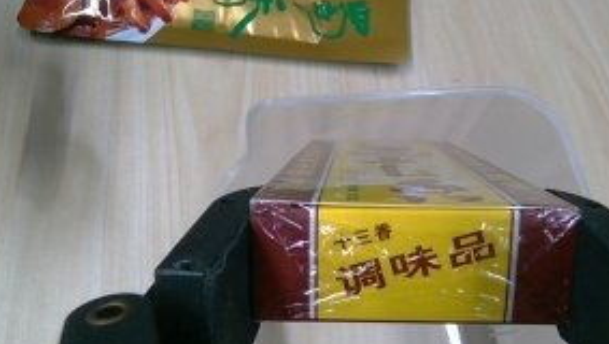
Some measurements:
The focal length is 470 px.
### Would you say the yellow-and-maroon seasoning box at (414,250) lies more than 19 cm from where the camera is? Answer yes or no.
no

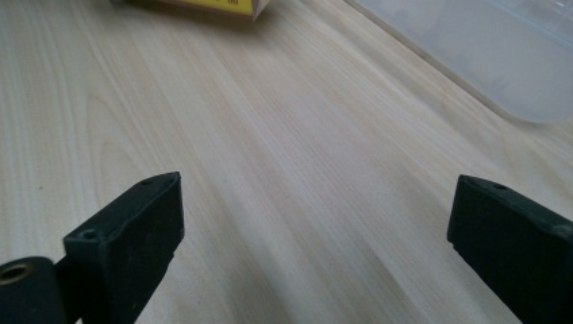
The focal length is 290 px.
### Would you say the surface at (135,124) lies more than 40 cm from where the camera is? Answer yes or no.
no

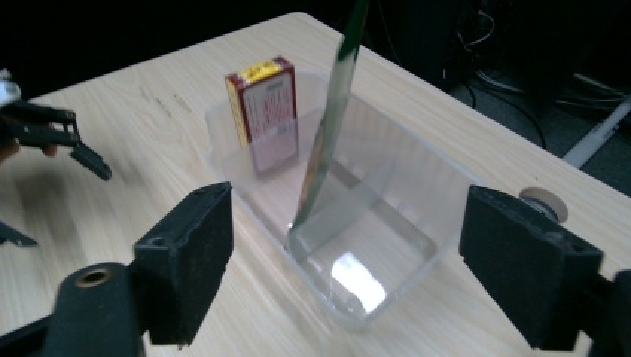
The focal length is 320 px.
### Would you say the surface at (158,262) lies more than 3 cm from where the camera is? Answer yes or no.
yes

